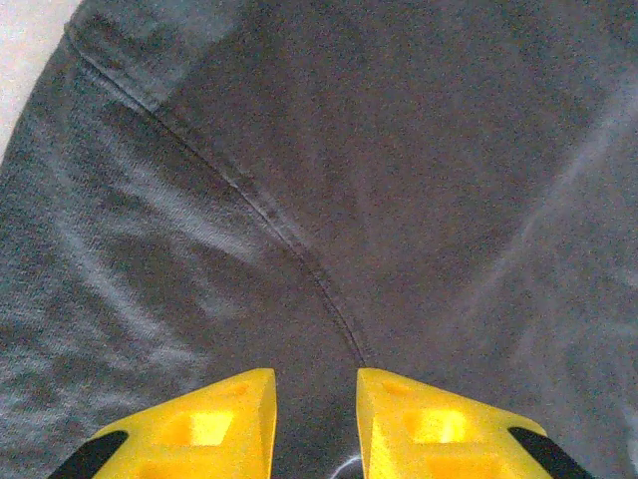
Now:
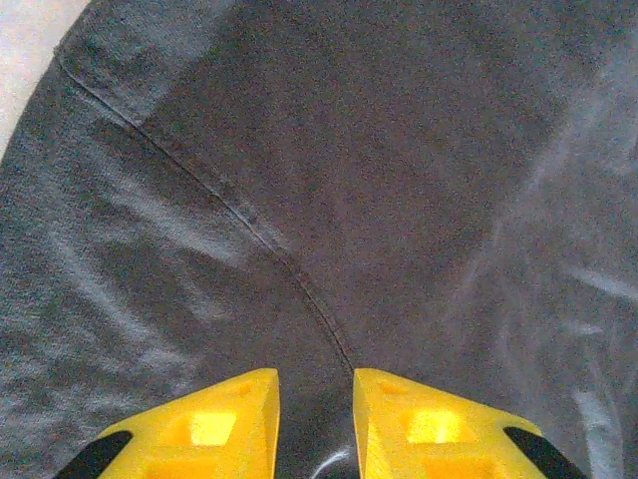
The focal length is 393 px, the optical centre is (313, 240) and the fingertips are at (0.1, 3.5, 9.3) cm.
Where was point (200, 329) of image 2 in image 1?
[212, 327]
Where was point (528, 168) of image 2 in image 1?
[565, 160]
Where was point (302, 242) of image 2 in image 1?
[322, 238]
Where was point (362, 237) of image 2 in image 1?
[384, 233]
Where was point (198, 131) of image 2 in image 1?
[216, 117]
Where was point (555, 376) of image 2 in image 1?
[584, 379]
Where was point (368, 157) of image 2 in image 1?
[394, 149]
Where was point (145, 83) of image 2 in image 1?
[160, 64]
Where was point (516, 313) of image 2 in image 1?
[544, 313]
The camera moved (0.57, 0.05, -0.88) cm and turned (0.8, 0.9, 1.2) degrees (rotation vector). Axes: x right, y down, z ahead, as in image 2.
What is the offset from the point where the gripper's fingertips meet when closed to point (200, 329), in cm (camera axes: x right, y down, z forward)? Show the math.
Match in image 1: (212, 327)
Lens distortion: small
Corrected for the turn = (212, 327) rotated by (-0.8, -0.9, -1.2) degrees = (207, 335)
Disparity in x = 207 - 200 = 7 px, too small to triangulate
Depth ≈ 15.9 cm
Right of the camera = (x - centre x) · depth / focal length = (200 - 313) · 15.9 / 393 = -4.6 cm
Down from the camera = (y - centre y) · depth / focal length = (329 - 240) · 15.9 / 393 = 3.6 cm
From the fingertips = (right, down, depth) - fingertips = (-4.6, 3.6, 15.9) - (0.1, 3.5, 9.3) = (-4.7, 0.1, 6.6) cm
Between the fingers? no
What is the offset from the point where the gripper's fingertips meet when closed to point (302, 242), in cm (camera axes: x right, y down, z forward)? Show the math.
Match in image 1: (322, 238)
Lens distortion: small
Corrected for the turn = (322, 238) rotated by (-0.8, -0.9, -1.2) degrees = (316, 243)
Disparity in x = 316 - 302 = 14 px
Pixels from centre = 316 - 313 = 3 px
Depth = (focal length · move right - pixels from centre · move ahead) / disparity = (393 · 0.57 - 3 · (-0.88)) / 14 = (224.01 - (-2.64)) / 14 = 226.65 / 14 = 16.2 cm
Right of the camera = (x - centre x) · depth / focal length = (302 - 313) · 16.2 / 393 = -0.5 cm
Down from the camera = (y - centre y) · depth / focal length = (242 - 240) · 16.2 / 393 = 0.1 cm
From the fingertips = (right, down, depth) - fingertips = (-0.5, 0.1, 16.2) - (0.1, 3.5, 9.3) = (-0.6, -3.4, 6.9) cm
Between the fingers? no
